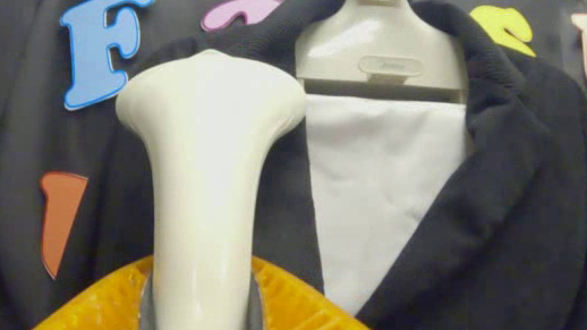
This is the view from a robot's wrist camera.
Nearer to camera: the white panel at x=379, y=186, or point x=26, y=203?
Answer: I'd say the white panel at x=379, y=186.
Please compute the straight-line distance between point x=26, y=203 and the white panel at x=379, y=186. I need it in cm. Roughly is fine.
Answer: About 72 centimeters.
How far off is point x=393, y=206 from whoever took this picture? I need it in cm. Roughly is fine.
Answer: Looks like 22 centimeters.
